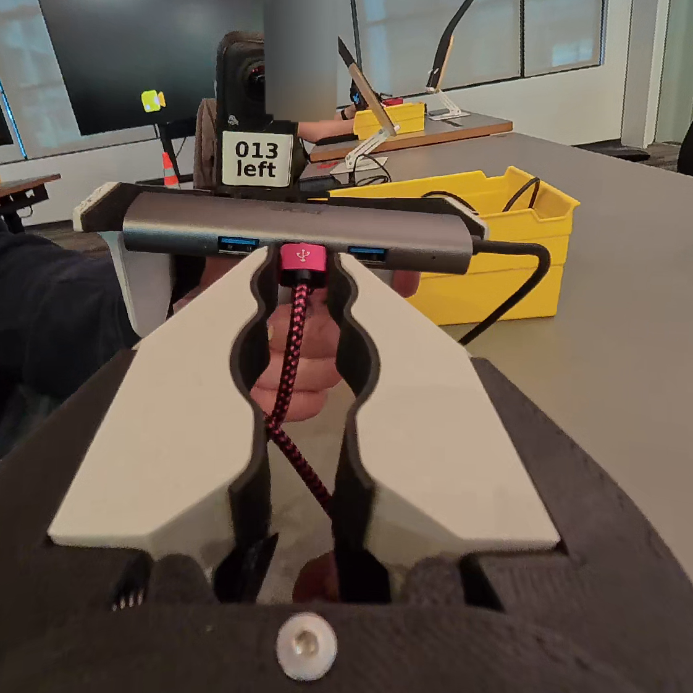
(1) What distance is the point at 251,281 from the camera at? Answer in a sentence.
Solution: The distance between the lens and the point at 251,281 is 4.5 in.
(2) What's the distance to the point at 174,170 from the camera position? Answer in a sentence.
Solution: In camera coordinates, the point at 174,170 has a depth of 140.2 in.
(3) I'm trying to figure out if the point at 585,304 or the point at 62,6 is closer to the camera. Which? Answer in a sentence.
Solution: Of the point at 585,304 and the point at 62,6, the one in front from the camera's view is the point at 585,304.
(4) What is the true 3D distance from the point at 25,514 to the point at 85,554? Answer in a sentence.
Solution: The distance of the point at 25,514 from the point at 85,554 is about 0.4 in.
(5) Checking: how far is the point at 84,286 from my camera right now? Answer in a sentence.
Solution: From the viewpoint of this photo, the point at 84,286 is 13.2 in away.
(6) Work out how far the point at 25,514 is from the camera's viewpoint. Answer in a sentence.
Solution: The scene depth at the point at 25,514 is 2.5 in.
